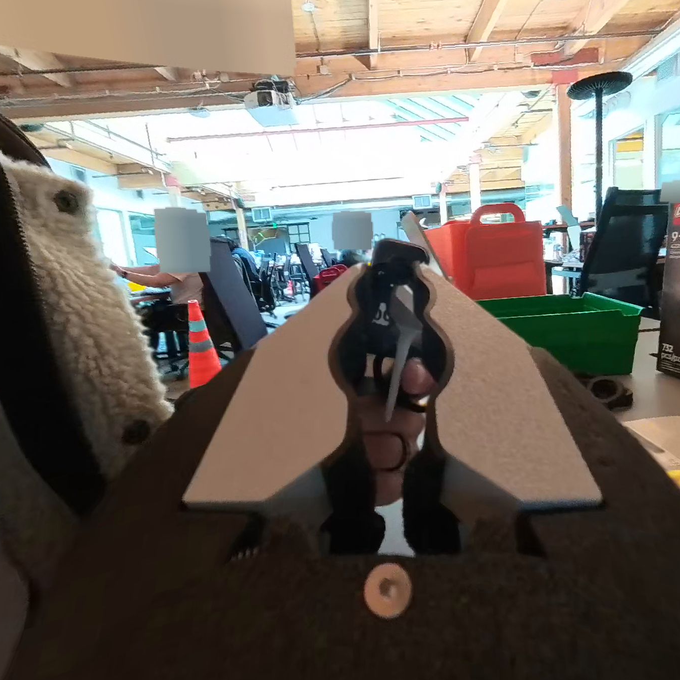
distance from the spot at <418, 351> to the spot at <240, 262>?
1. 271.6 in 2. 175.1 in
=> 2. 175.1 in
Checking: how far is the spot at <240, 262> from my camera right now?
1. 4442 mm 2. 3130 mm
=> 1. 4442 mm
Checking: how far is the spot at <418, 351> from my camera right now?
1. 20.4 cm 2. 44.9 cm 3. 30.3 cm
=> 1. 20.4 cm
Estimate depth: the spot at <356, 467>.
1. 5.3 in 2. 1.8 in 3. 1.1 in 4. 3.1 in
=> 4. 3.1 in
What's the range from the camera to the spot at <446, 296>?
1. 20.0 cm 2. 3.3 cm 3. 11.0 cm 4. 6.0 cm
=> 3. 11.0 cm
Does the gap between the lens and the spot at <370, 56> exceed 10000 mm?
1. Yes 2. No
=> 2. No
